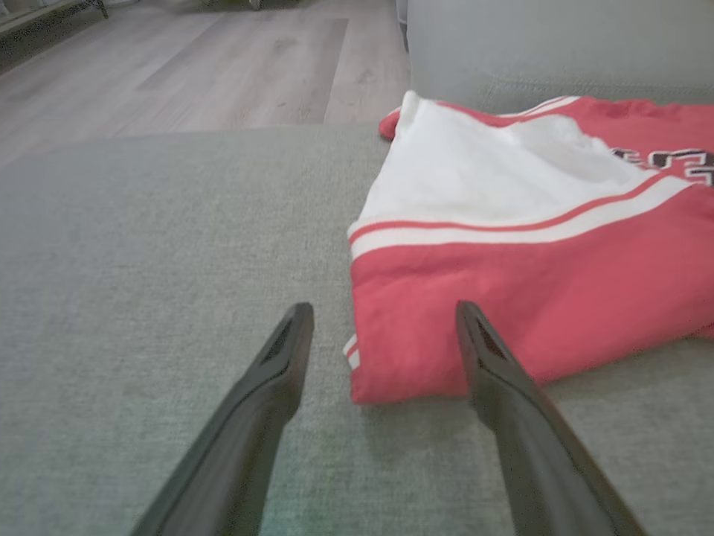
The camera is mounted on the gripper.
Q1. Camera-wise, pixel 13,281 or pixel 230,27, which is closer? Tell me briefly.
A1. Measured from the camera, the closer of pixel 13,281 and pixel 230,27 is pixel 13,281.

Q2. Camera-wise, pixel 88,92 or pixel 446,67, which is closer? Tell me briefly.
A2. Measured from the camera, the closer of pixel 88,92 and pixel 446,67 is pixel 446,67.

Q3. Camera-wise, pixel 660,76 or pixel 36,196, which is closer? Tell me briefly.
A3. Measured from the camera, the closer of pixel 660,76 and pixel 36,196 is pixel 36,196.

